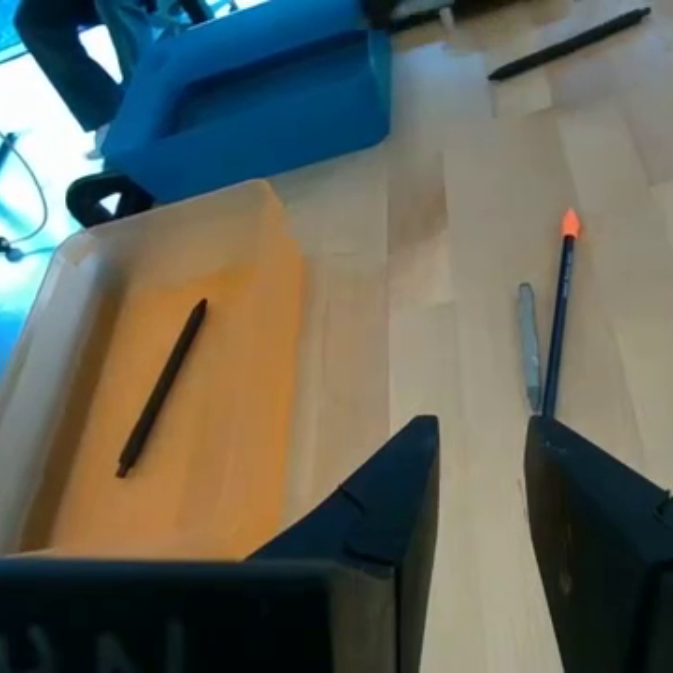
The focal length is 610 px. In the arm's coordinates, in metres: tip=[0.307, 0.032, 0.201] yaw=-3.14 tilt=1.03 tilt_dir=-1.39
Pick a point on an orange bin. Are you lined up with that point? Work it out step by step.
Orange bin: pixel (43, 501)
Where the gripper would land if lowered straight down: (590, 658)
Gap right in the picture ≈ -0.344 m
Gap up in the picture ≈ 0.109 m
Picture right, in the arm's axes = (cos(yaw), sin(yaw)) = (cos(-3.14), sin(-3.14)) = (-1.000, -0.002)
Picture up, in the arm's axes = (-sin(yaw), cos(yaw)) = (0.002, -1.000)
Move = gap right · picture right + gap up · picture up = -0.344 · (-1.000, -0.002) + 0.109 · (0.002, -1.000) = (0.344, -0.108) m
Target = tip + move = (0.307, 0.032) + (0.344, -0.108) = (0.651, -0.076) m
Distance to move = √(0.344² + (-0.108)²) = 0.361 m
Lined up (within 0.02 m)? 0.361 ≥ 0.02, so no
